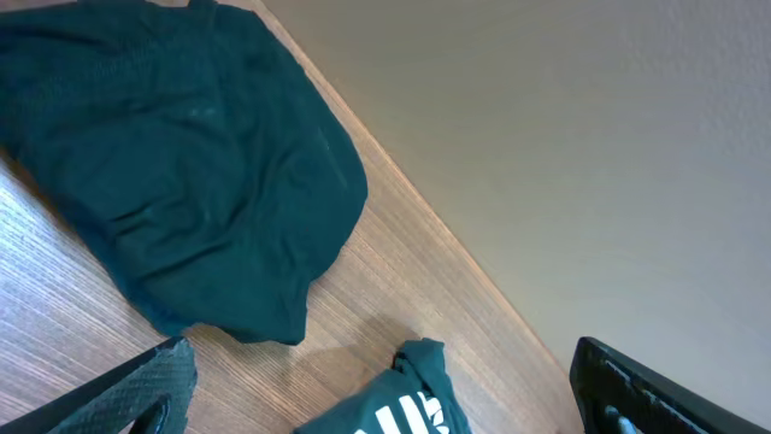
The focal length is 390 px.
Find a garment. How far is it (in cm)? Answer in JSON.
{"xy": [175, 136], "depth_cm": 30.5}
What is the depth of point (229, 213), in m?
0.332
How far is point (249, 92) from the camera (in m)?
0.362
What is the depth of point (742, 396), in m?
0.628
